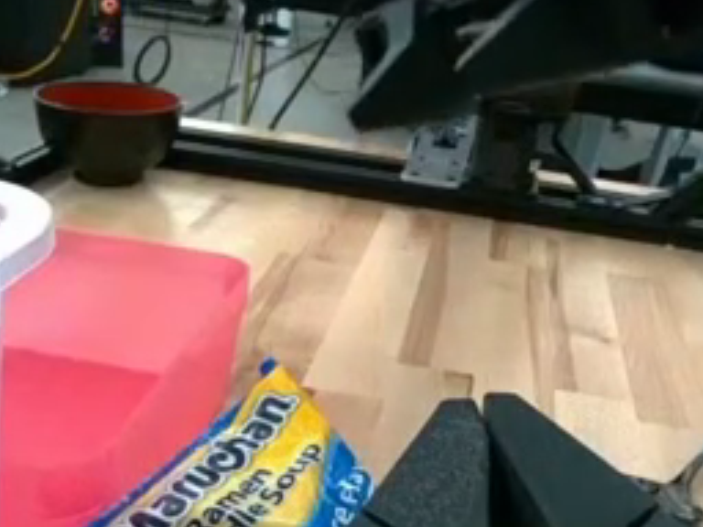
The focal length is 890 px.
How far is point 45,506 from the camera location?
0.289m

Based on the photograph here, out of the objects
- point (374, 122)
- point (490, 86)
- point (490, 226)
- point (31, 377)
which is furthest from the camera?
point (490, 226)

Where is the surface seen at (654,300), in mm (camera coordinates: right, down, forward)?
(215, 26, 620)

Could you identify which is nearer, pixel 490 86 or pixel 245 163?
pixel 490 86

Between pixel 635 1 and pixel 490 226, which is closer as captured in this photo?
pixel 635 1

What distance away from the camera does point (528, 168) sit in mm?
766

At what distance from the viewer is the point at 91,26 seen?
4.725m

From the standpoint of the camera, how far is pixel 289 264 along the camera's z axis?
0.626 meters

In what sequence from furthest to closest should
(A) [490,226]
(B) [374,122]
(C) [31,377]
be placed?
(A) [490,226]
(C) [31,377]
(B) [374,122]

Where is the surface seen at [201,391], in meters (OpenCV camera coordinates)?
(-0.066, 0.057, 0.398)

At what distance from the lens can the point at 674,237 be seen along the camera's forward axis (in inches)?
28.89

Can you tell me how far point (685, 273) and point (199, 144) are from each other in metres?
0.438

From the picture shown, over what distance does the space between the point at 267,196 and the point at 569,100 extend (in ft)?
0.884

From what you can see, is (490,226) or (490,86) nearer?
(490,86)

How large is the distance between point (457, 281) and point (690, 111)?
0.644m

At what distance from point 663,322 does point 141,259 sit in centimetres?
34.7

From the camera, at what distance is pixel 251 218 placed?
0.704 m

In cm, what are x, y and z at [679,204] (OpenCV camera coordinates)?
(27.4, -4.9, 73.0)

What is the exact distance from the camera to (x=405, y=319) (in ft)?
1.823

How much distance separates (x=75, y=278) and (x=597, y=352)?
30.5cm

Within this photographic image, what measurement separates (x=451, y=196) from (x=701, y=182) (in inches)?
8.20

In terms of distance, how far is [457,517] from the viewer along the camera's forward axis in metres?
0.073

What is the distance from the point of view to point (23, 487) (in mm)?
286
